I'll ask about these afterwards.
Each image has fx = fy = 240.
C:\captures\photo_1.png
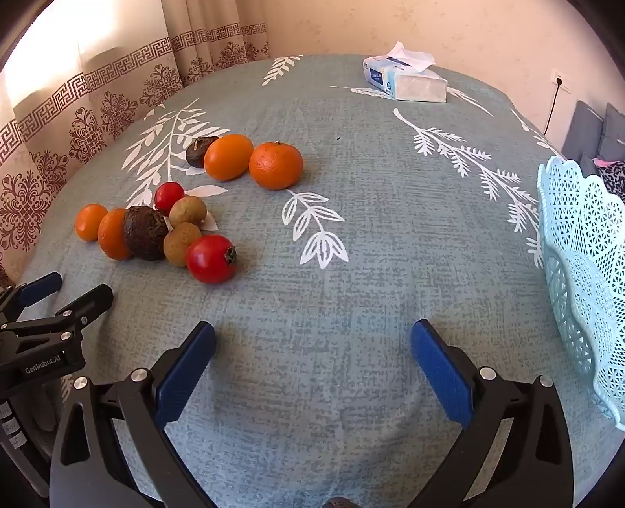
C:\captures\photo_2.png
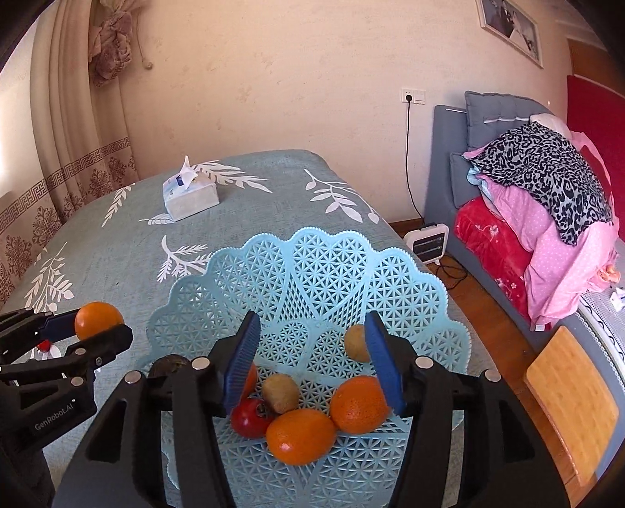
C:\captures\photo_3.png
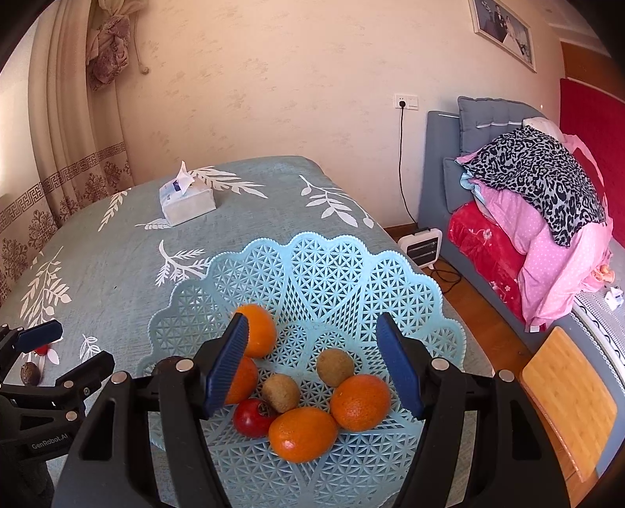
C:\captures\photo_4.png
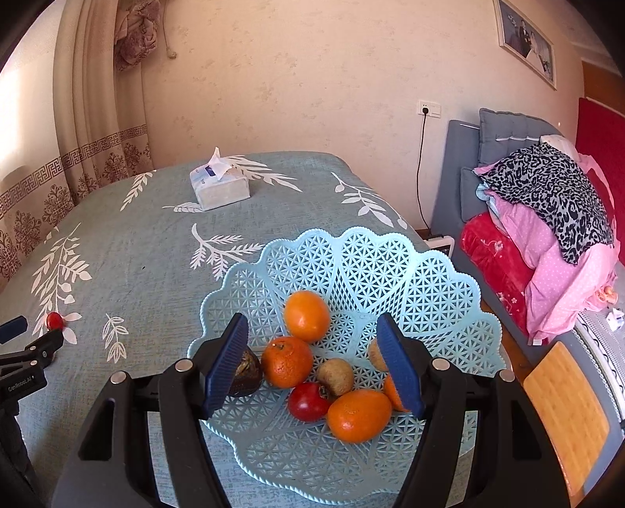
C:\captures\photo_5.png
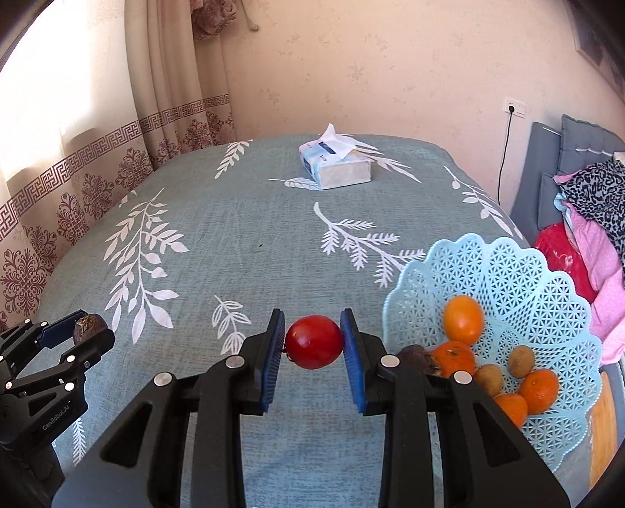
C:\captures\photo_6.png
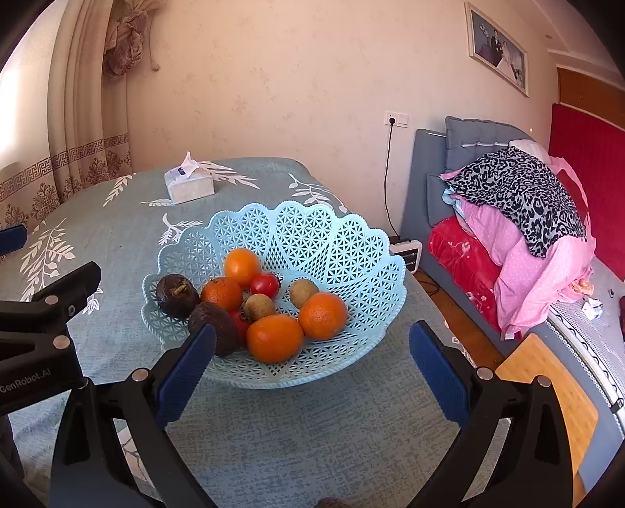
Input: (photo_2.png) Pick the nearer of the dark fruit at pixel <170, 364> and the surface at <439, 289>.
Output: It looks like the dark fruit at pixel <170, 364> is nearer.
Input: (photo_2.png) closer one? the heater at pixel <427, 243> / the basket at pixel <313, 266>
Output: The basket is closer to the camera.
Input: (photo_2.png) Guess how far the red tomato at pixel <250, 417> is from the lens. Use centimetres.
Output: The camera is 12 cm from the red tomato at pixel <250, 417>.
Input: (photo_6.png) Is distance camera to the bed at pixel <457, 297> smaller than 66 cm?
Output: no
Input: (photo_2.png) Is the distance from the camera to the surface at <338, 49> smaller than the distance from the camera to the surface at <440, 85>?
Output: yes
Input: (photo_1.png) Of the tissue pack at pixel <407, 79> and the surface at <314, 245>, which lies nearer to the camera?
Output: That's the surface at <314, 245>.
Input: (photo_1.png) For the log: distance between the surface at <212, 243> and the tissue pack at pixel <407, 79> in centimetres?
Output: They're about 32 cm apart.
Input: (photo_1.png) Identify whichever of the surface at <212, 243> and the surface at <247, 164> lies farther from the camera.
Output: The surface at <247, 164>, it's more distant.
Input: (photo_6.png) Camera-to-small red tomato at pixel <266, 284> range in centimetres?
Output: About 21 cm.
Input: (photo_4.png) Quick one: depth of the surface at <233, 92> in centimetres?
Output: Close to 92 cm.
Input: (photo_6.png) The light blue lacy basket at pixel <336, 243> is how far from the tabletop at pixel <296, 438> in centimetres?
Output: About 19 cm.
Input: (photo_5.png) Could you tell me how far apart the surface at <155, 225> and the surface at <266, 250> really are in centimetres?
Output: About 23 cm apart.
